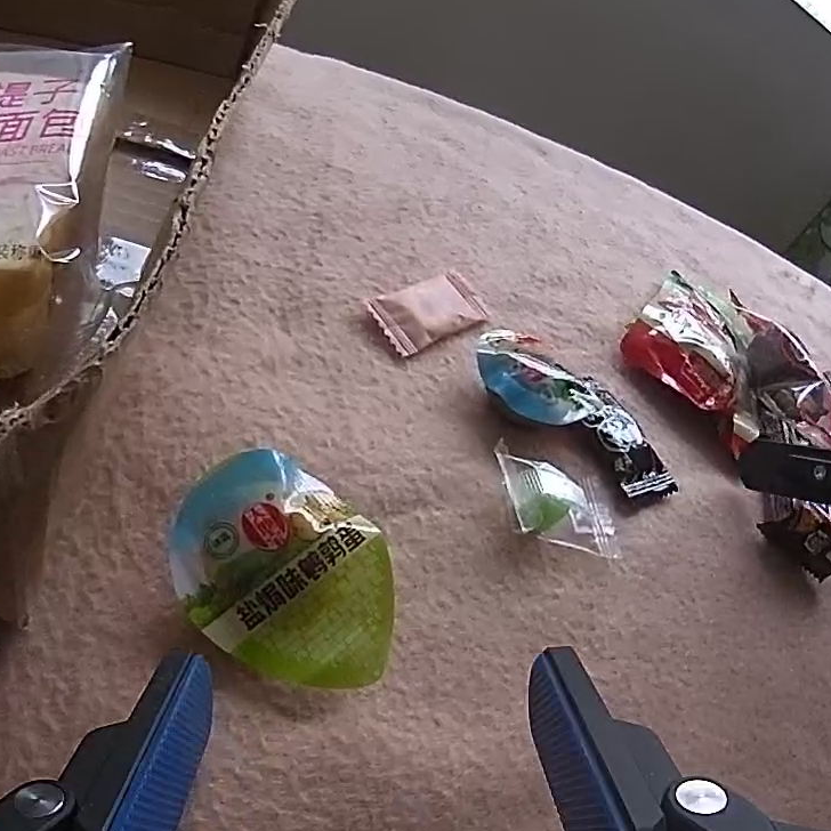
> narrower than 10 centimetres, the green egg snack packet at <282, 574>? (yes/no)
Yes
